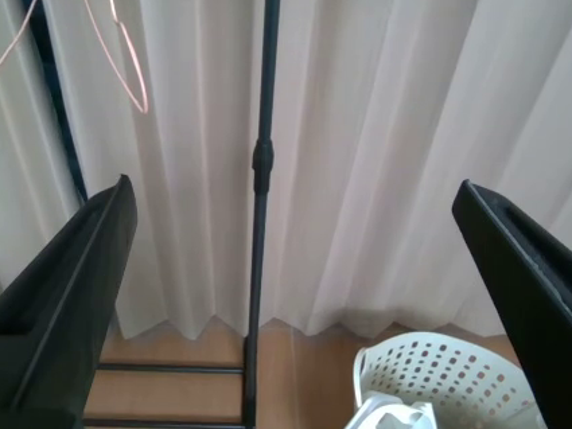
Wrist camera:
(1) How far away does the point at 322,308 sit from the point where this was shot?
Solution: The z-distance from the camera to the point at 322,308 is 1.297 m.
(2) From where the camera stands, is the point at 438,262 or the point at 456,160 closer?
Solution: Of the point at 438,262 and the point at 456,160, nearest the camera position is the point at 456,160.
(3) Next, the distance between the point at 533,16 and the point at 322,308.
Solution: The distance separating the point at 533,16 and the point at 322,308 is roughly 0.873 m.
(4) depth of the point at 533,16
Solution: The estimated depth of the point at 533,16 from the camera is 0.765 m.
(5) Could you estimate how far the point at 55,123 is from the camera?
Solution: The point at 55,123 has a depth from the camera of 0.861 m.
(6) I'd like the distance from the camera to the point at 49,211.
Solution: From the lens, the point at 49,211 is about 1.004 m away.
(7) From where this photo was taken, how far away is the point at 438,417?
Solution: Seen from the camera, the point at 438,417 lies at a depth of 1.218 m.
